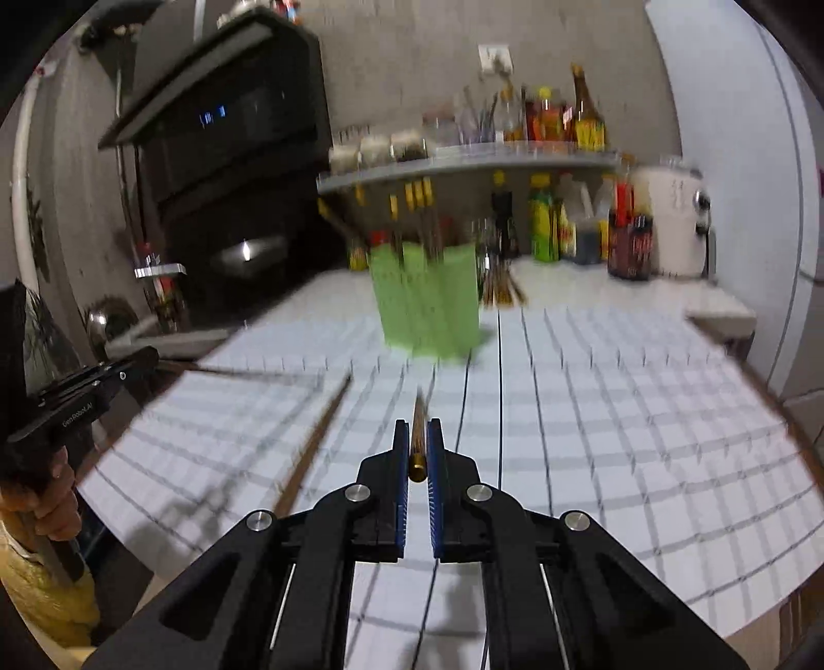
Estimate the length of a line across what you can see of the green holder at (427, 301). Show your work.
Actual size ≈ 13.9 cm
Edges: (377, 303), (477, 297)
Size in the image = √((477 − 377)² + (303 − 297)²) = 100 px
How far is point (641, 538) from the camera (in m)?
0.153
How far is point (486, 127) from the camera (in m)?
0.630
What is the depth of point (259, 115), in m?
0.701
